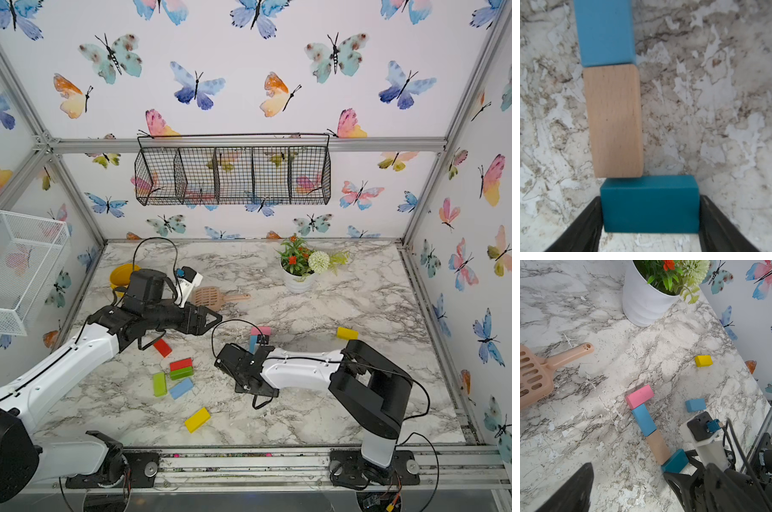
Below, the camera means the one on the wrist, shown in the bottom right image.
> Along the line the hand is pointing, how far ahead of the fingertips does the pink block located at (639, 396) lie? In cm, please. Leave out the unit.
20.0
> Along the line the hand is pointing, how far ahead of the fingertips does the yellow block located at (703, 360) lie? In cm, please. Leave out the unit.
36.9
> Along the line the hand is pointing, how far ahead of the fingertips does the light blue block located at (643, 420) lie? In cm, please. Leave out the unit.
16.9
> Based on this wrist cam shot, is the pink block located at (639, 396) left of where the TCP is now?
Yes.
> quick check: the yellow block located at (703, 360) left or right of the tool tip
right
